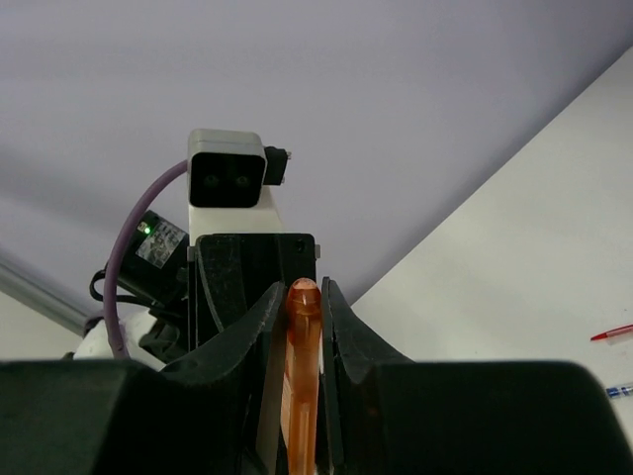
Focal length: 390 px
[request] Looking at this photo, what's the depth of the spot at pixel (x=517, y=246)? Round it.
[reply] The camera is separated from the spot at pixel (x=517, y=246) by 21 in.
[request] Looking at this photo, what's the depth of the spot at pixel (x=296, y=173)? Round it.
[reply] The camera is separated from the spot at pixel (x=296, y=173) by 26 in.
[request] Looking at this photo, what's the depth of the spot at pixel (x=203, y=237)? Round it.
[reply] The camera is separated from the spot at pixel (x=203, y=237) by 8 in.
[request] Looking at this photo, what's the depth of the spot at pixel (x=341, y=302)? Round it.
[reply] The camera is separated from the spot at pixel (x=341, y=302) by 5 in.
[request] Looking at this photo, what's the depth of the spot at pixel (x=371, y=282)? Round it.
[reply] The camera is separated from the spot at pixel (x=371, y=282) by 30 in.
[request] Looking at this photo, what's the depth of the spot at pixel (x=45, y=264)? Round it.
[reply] The camera is separated from the spot at pixel (x=45, y=264) by 25 in.
